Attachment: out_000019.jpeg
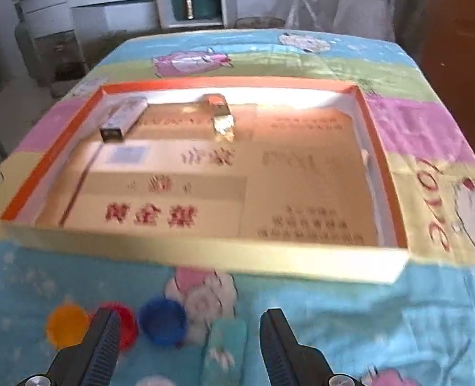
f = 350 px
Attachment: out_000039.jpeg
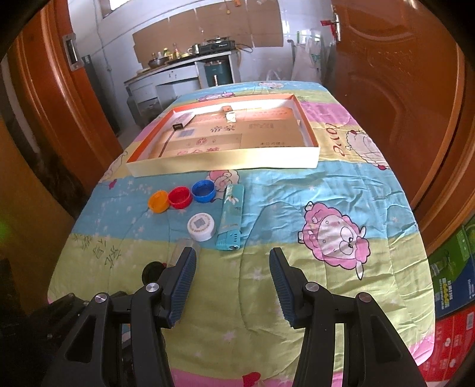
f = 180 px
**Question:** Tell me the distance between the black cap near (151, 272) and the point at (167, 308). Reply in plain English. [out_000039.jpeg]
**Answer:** Straight-line distance, the black cap near (151, 272) to the point at (167, 308): 11.2 centimeters.

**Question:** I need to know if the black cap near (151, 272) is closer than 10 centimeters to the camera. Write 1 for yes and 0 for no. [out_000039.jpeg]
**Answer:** 0

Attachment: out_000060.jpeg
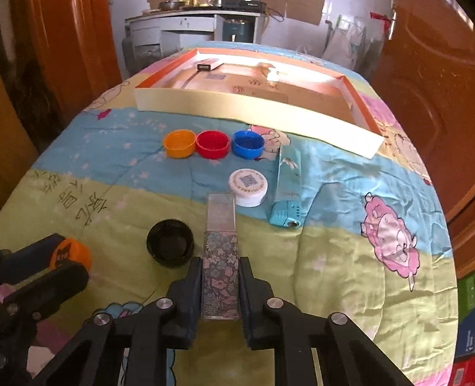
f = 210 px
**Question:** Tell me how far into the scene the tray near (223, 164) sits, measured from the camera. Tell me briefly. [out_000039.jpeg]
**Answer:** The tray near (223, 164) is at a depth of 24.8 centimeters.

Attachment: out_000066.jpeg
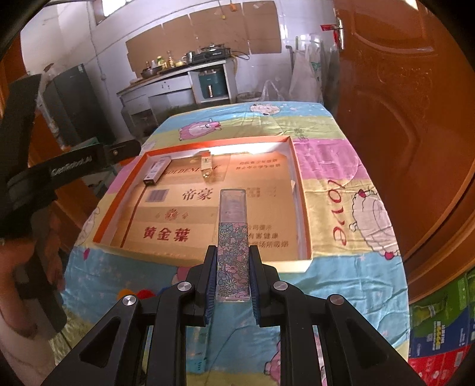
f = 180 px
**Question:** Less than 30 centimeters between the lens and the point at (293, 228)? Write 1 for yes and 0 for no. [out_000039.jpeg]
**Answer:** 1

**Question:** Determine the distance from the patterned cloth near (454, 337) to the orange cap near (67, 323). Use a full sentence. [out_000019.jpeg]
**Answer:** In the real scene, the patterned cloth near (454, 337) and the orange cap near (67, 323) are separated by 25.2 centimeters, point to point.

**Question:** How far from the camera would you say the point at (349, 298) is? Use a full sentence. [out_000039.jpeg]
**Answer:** Seen from the camera, the point at (349, 298) lies at a depth of 6.8 centimeters.

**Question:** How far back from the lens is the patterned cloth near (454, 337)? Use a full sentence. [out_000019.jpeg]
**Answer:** Along the camera's viewing axis, the patterned cloth near (454, 337) is 18.2 centimeters out.

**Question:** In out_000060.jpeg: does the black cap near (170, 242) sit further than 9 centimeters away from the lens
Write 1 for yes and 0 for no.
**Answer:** 1

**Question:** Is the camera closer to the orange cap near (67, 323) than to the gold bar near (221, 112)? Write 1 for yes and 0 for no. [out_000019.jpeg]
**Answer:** 1

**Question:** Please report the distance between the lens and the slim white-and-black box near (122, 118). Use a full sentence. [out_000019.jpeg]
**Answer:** The slim white-and-black box near (122, 118) has a depth from the camera of 35.4 centimeters.

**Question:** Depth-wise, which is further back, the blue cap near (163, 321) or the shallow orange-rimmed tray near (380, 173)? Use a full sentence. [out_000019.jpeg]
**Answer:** Of the pair the blue cap near (163, 321) and the shallow orange-rimmed tray near (380, 173), the one farther out is the shallow orange-rimmed tray.

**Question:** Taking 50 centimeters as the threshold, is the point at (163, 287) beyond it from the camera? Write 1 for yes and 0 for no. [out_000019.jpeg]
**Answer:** 0

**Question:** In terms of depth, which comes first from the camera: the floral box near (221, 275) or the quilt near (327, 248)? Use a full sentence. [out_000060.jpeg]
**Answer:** Weighing the floral box near (221, 275) against the quilt near (327, 248) for camera distance, the nearer is the floral box.

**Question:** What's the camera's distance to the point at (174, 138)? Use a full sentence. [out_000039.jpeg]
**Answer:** From the lens, the point at (174, 138) is about 33.4 centimeters away.

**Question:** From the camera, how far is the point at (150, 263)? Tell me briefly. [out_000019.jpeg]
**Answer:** The point at (150, 263) sits 23.6 centimeters from the camera.

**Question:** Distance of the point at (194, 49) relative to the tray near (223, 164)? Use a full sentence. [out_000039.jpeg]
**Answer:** Taking depth into account, the tray near (223, 164) and the point at (194, 49) are 211.4 centimeters apart.

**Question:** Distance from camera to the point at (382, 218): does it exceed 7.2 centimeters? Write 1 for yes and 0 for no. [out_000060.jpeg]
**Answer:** 1

